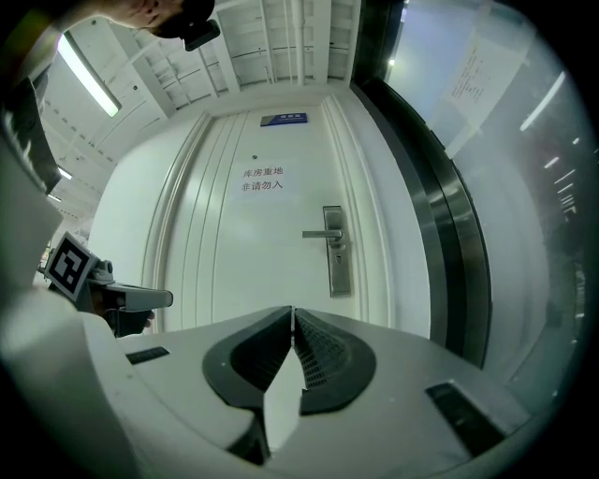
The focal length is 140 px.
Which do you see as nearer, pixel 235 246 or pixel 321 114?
pixel 235 246

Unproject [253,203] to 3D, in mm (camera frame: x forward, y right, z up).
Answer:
(568, -191, 142)

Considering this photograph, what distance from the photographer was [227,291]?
1.546ft

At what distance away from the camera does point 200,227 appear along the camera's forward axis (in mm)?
549

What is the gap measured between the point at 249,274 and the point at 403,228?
0.608 metres

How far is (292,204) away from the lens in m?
0.557

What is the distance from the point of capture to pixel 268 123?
0.723 meters

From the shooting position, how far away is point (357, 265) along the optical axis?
451 millimetres

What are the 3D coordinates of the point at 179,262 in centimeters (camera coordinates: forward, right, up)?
(50.9, -52.8, -11.2)

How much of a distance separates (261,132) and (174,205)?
63.1 centimetres

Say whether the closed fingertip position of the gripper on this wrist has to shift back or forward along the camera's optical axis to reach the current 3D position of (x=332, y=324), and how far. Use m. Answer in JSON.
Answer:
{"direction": "back", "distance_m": 0.028}

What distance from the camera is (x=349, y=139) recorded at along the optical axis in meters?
0.590

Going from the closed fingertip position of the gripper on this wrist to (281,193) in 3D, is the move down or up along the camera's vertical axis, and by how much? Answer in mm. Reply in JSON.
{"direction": "up", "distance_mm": 238}

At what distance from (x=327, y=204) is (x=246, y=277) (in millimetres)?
416

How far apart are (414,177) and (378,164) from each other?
171 millimetres

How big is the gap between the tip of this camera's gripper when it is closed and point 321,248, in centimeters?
40.6

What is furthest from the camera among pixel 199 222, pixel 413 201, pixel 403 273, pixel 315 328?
pixel 199 222

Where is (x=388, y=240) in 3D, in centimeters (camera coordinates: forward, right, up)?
(45.4, 32.2, -1.3)

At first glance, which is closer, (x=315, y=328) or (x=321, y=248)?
(x=315, y=328)

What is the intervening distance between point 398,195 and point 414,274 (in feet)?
1.062

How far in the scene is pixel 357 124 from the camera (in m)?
0.653

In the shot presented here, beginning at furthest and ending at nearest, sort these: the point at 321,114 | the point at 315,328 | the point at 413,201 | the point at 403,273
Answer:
1. the point at 321,114
2. the point at 413,201
3. the point at 403,273
4. the point at 315,328

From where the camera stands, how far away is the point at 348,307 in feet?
1.437

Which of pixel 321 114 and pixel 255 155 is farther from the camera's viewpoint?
pixel 321 114

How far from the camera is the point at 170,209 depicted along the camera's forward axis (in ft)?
1.823

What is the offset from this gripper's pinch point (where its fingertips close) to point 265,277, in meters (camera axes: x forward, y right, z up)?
(0.376, -0.111, -0.089)

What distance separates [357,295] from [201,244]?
2.079 ft
